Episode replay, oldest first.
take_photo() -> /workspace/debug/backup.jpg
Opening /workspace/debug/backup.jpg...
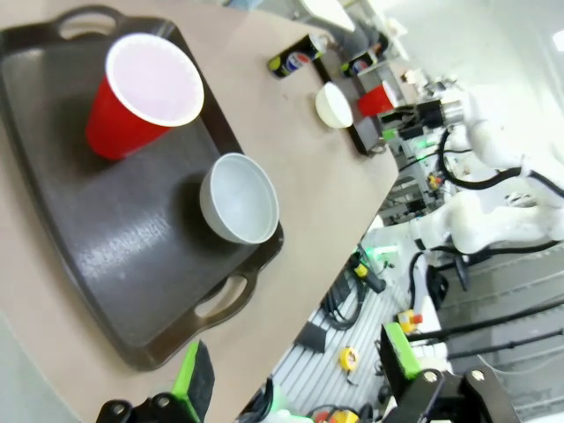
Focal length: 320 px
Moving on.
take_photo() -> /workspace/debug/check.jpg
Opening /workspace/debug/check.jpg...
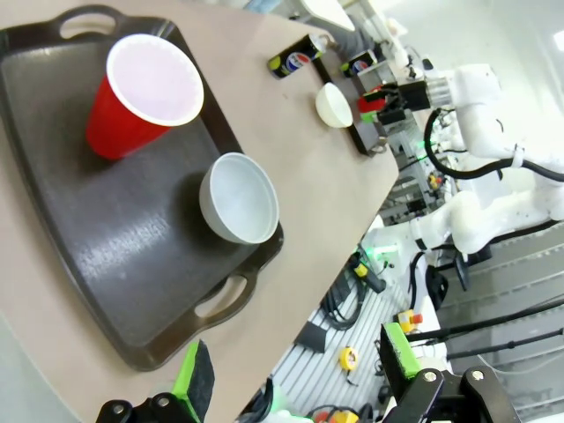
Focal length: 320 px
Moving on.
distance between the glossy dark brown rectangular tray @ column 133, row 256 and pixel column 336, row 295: 62 cm
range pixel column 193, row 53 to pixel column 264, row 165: 21 cm
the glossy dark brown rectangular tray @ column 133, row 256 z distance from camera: 29 cm
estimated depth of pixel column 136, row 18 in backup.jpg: 34 cm
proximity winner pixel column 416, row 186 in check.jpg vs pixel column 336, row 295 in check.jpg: pixel column 336, row 295 in check.jpg
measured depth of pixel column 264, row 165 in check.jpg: 50 cm
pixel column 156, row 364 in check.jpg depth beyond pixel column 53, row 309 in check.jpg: 4 cm
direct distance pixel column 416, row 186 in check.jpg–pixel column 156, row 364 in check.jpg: 283 cm
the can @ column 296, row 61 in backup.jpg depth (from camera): 58 cm
